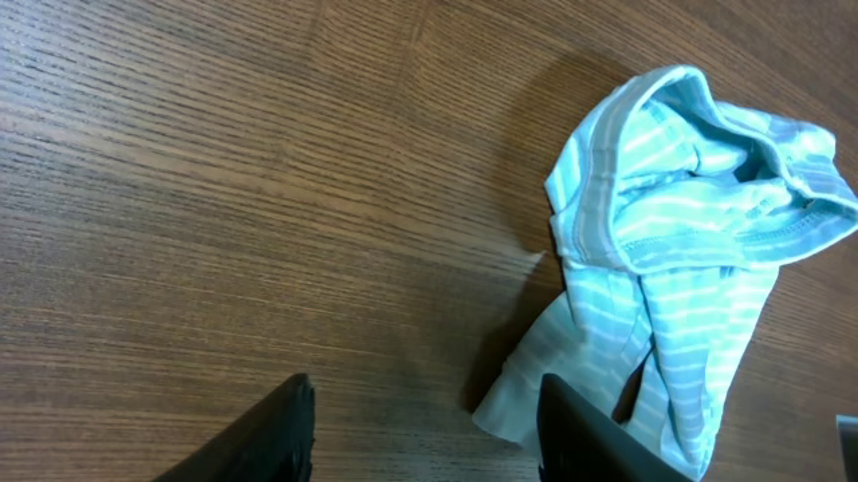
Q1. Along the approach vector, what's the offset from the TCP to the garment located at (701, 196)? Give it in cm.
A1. 13.0

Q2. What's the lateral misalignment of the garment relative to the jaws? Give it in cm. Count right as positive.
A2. +13.4

